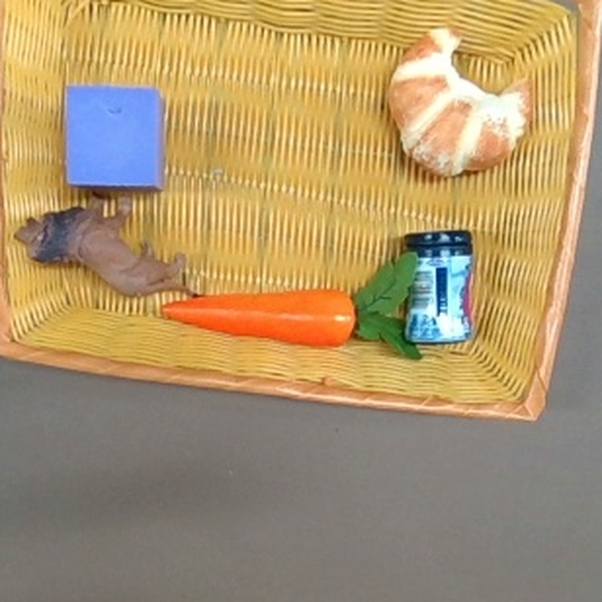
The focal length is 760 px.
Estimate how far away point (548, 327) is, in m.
0.531
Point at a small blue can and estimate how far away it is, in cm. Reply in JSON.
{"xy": [438, 311], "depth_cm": 53.8}
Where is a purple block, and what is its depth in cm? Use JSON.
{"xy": [112, 126], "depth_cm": 49.6}
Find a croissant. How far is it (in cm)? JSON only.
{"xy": [456, 126], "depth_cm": 50.8}
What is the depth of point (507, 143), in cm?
51.6
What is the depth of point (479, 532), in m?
0.620
